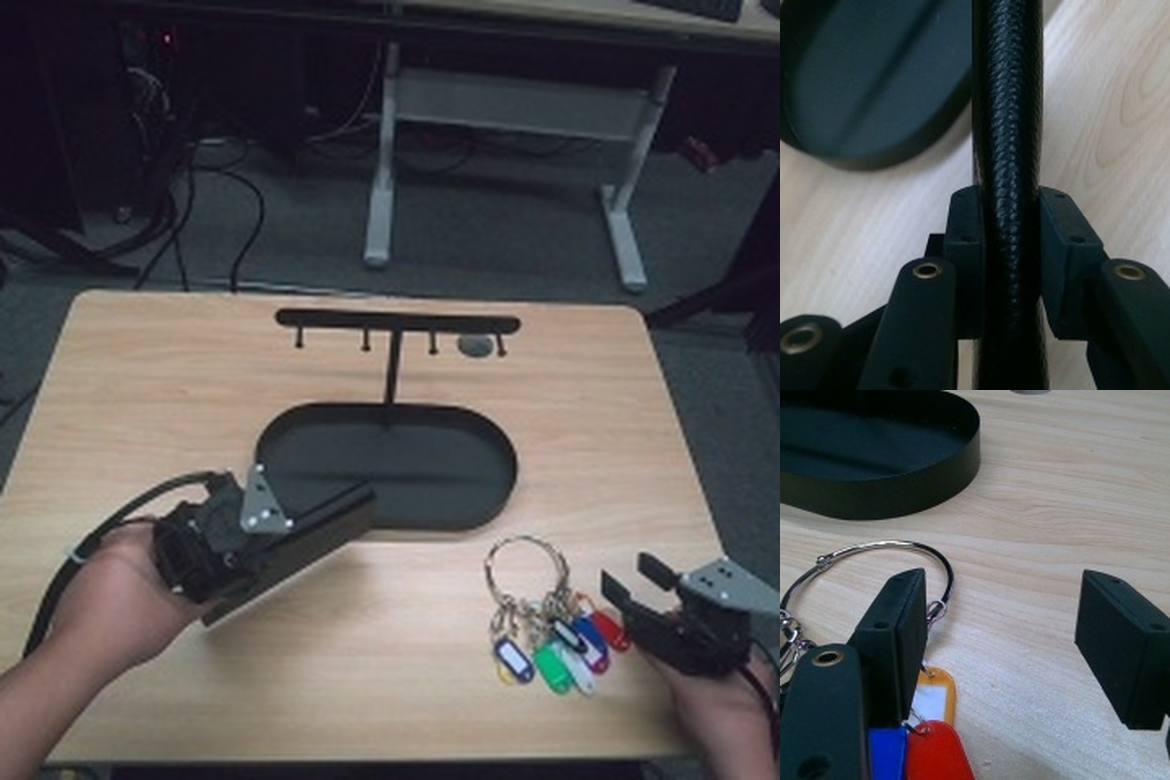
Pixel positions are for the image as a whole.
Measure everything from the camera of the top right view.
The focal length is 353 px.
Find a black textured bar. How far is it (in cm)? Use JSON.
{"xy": [1006, 122], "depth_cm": 9.7}
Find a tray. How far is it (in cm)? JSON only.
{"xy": [863, 80], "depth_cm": 25.7}
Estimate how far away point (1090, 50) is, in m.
0.23
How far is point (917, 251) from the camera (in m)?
0.22
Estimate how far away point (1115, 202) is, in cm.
20.4
